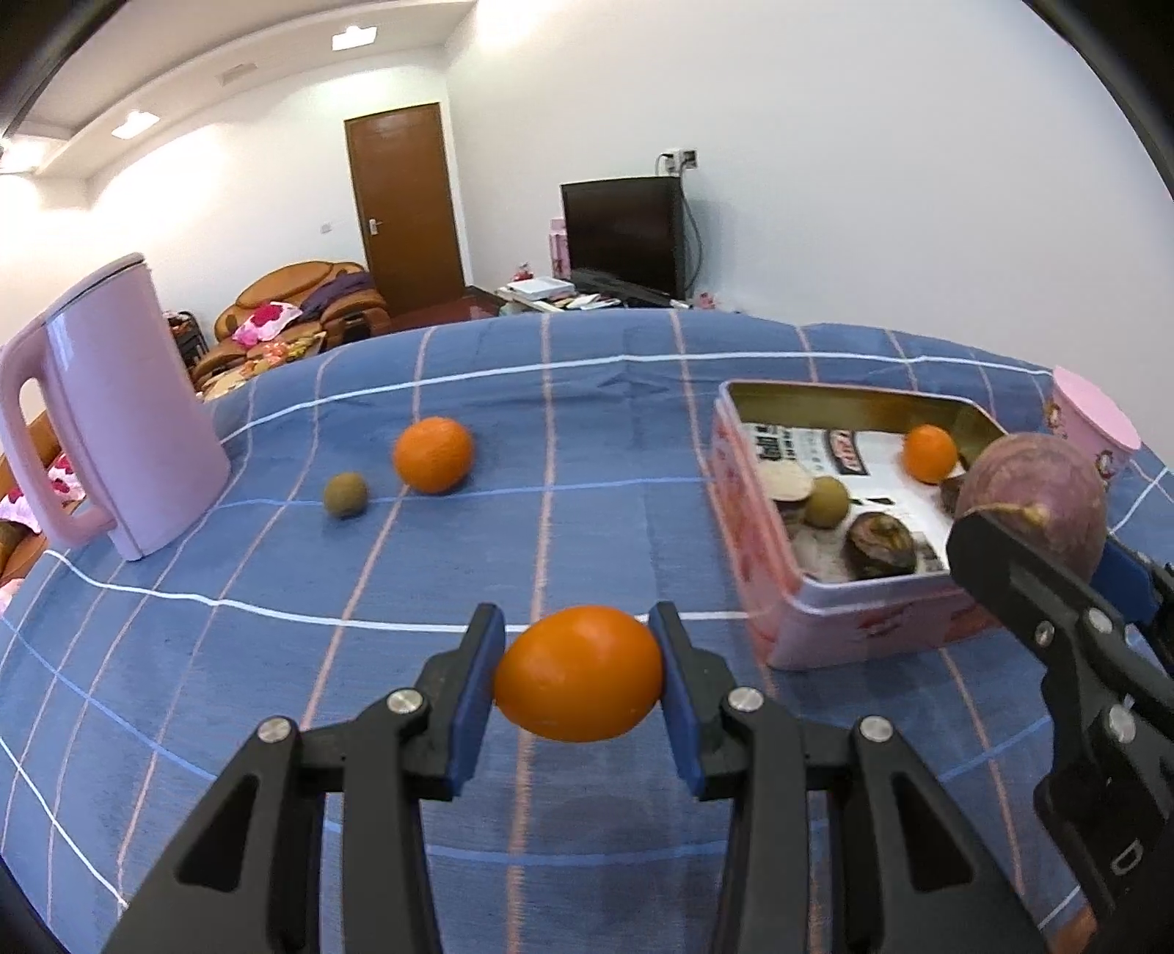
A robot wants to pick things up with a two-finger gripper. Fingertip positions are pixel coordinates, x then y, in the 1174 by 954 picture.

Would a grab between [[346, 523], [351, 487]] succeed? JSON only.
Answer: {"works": true}

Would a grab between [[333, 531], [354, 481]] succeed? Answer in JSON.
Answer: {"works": true}

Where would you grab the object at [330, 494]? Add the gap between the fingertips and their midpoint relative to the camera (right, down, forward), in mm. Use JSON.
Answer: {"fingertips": [[313, 514], [386, 495]], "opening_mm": 49, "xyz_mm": [-133, 2, 243]}

